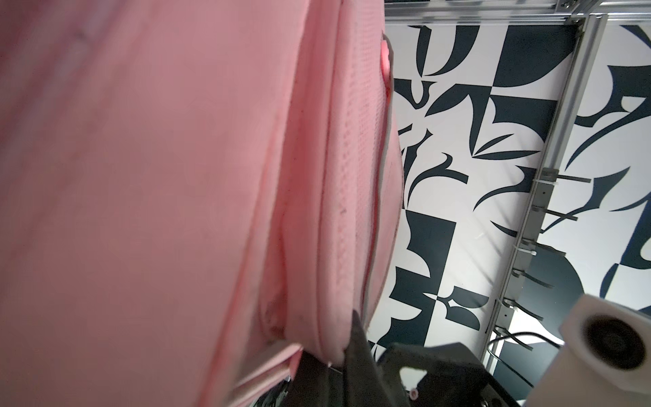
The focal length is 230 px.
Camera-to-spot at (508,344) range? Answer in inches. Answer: 23.3 inches.
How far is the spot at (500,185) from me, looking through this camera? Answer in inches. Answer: 22.5 inches.
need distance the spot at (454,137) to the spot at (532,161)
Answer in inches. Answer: 7.1 inches.
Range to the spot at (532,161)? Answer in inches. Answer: 21.4 inches.
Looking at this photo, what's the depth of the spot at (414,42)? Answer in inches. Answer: 23.7 inches.
